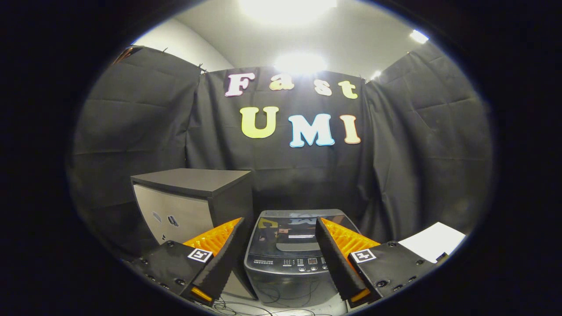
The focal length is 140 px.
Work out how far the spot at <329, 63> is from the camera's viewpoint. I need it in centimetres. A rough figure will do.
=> About 159 centimetres.
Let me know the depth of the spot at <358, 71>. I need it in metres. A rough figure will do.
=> Maybe 1.58 metres.
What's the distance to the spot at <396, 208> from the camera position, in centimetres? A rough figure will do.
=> 76 centimetres or so.
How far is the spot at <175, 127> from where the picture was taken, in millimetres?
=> 839 millimetres from the camera.
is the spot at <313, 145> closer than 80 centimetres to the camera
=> no
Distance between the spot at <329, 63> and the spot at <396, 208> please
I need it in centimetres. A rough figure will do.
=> The distance is about 230 centimetres.
